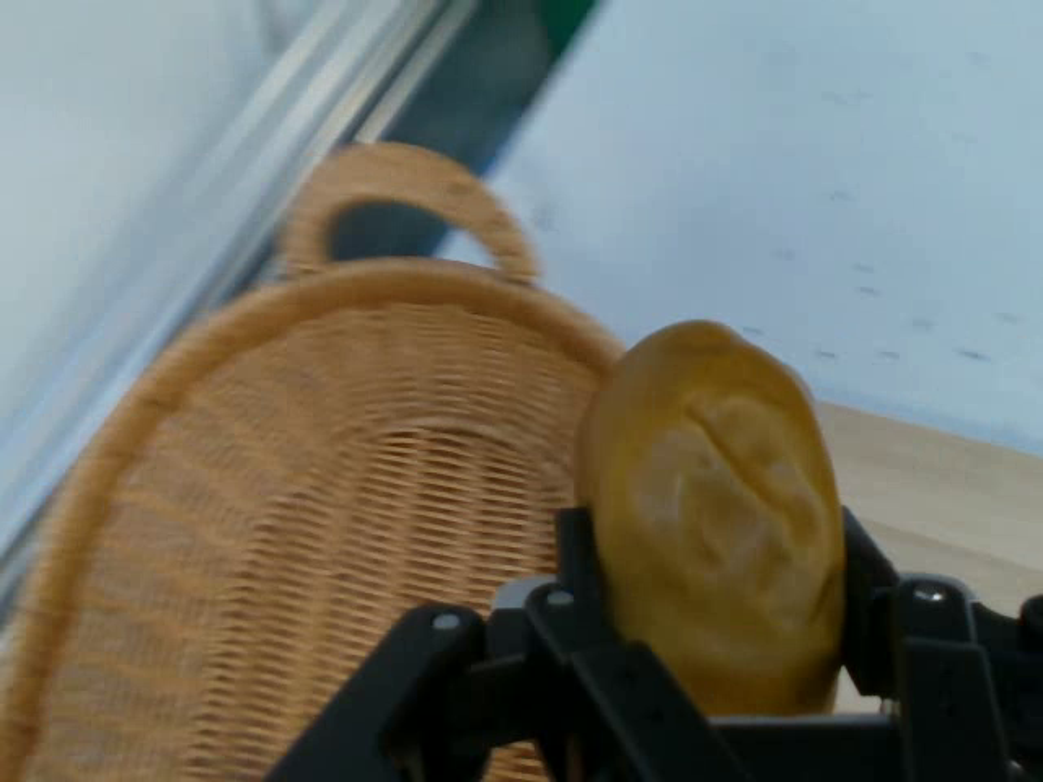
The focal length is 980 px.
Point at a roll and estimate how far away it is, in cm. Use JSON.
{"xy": [716, 507], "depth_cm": 15.4}
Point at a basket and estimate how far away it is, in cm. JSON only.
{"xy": [246, 522], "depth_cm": 42.7}
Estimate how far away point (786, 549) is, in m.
0.152
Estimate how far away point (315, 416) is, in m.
0.435
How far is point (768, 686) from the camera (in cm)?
14.9
